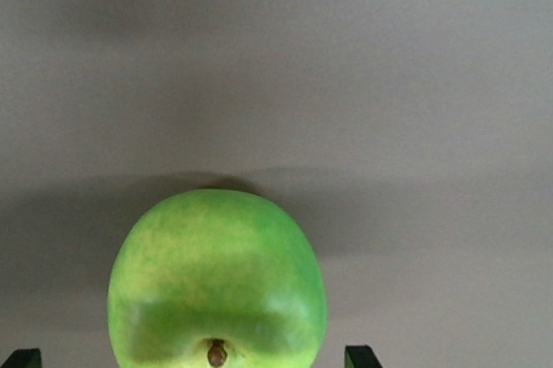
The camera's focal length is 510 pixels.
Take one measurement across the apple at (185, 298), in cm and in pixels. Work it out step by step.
Real size ≈ 7.8 cm
Edges: (109, 298), (324, 298)
Size in the image = 324 − 109 = 215 px
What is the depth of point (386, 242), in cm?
23.1
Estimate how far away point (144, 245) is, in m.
0.179
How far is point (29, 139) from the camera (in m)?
0.207
